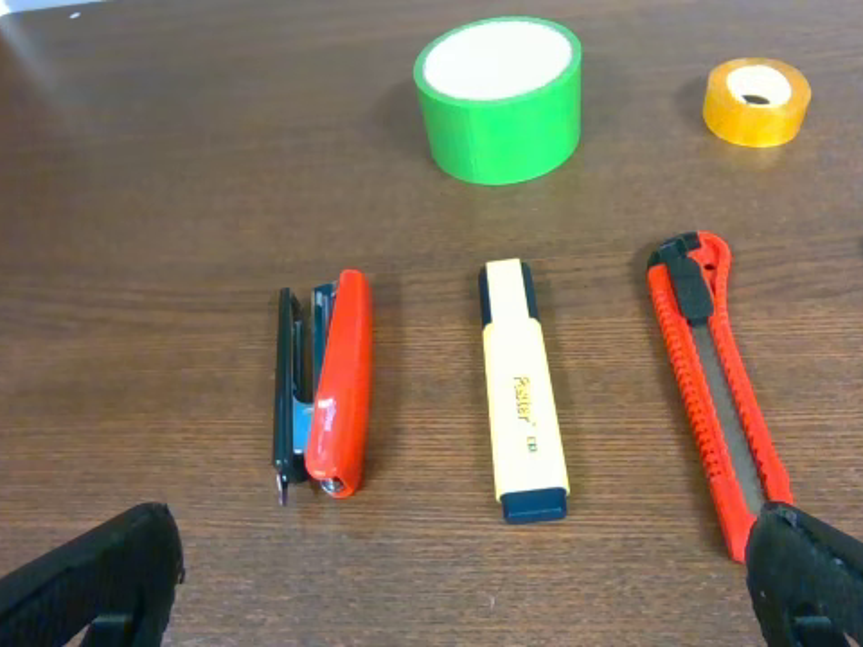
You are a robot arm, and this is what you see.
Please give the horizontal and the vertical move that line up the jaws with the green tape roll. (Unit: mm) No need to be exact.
right 15, up 59
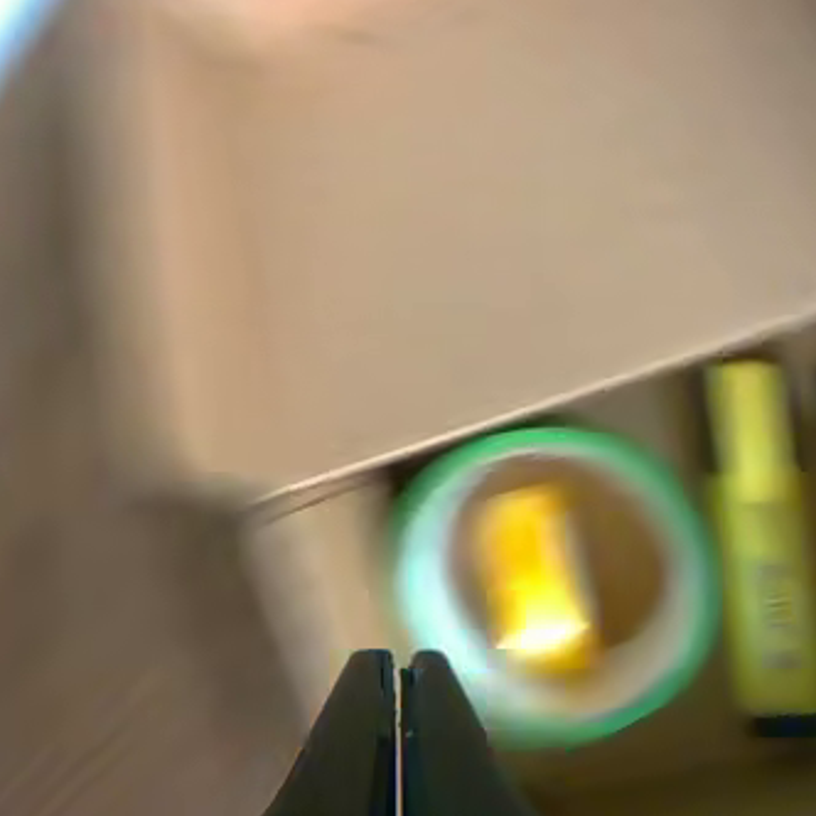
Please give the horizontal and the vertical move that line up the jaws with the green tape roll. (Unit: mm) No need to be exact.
right 42, down 124
